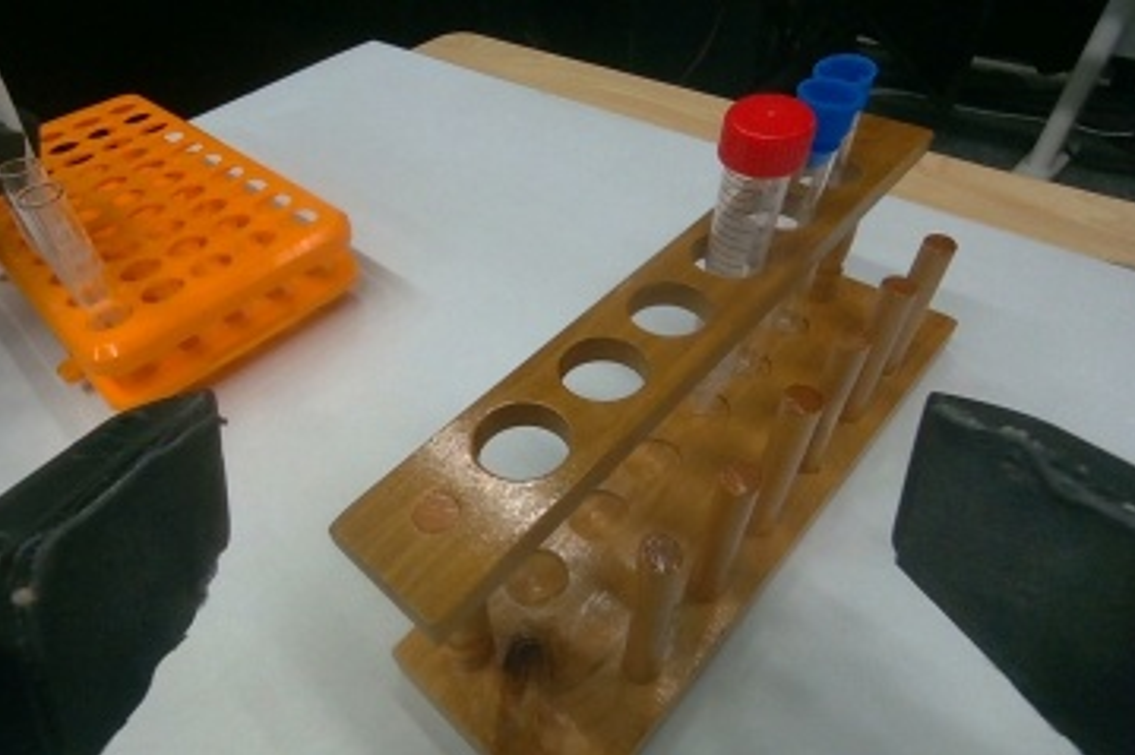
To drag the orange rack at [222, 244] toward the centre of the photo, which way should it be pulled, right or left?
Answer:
Right
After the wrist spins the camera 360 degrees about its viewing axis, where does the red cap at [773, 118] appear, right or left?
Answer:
Right
